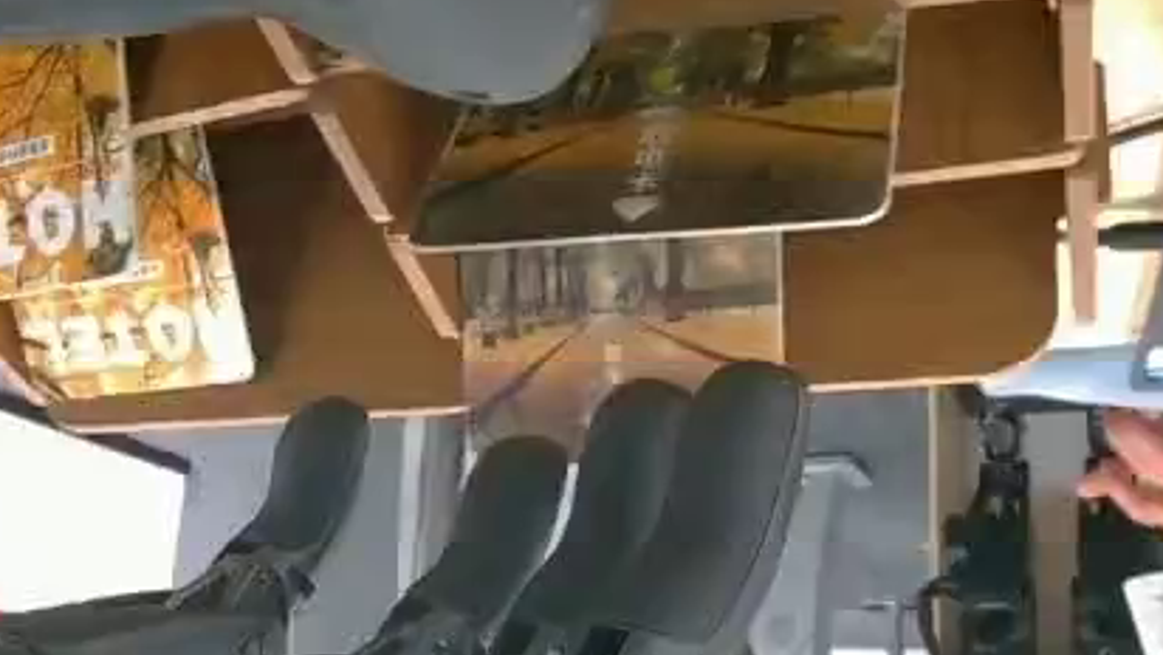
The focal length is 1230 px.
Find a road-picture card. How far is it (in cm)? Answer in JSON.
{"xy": [673, 125], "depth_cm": 14.1}
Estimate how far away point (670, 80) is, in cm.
14.7
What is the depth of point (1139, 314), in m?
0.481
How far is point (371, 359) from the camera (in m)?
0.221
